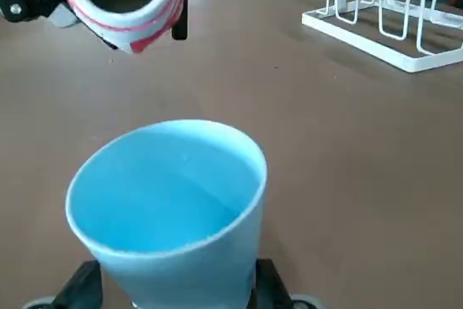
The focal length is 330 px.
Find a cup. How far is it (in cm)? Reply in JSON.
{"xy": [173, 220], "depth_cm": 17.1}
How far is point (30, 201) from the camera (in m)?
0.255
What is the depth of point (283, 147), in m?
0.262
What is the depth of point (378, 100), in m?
0.296
